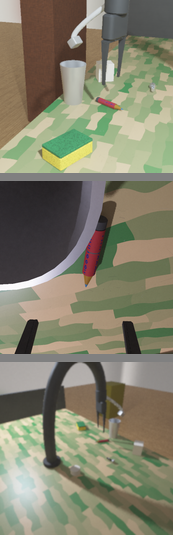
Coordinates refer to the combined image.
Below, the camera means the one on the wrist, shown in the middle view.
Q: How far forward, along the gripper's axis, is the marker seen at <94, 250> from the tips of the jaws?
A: approx. 6.7 centimeters
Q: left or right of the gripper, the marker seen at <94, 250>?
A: right
